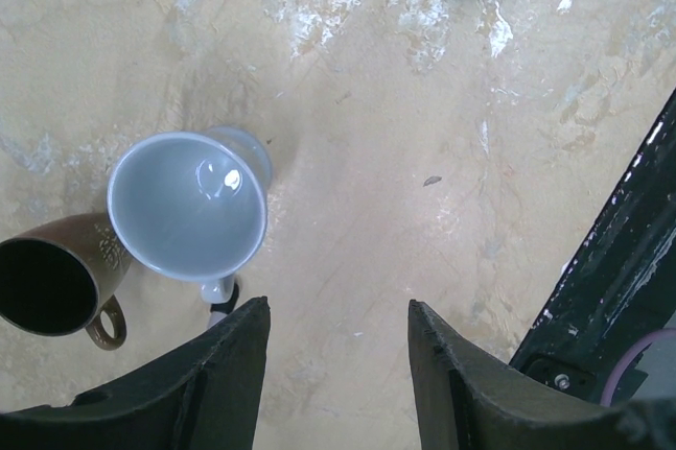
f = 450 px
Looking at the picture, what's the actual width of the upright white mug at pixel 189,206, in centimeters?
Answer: 8.3
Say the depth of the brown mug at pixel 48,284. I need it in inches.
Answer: 12.0
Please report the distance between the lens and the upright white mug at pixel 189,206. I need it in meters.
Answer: 0.304
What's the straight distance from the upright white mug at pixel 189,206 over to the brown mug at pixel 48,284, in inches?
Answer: 4.4
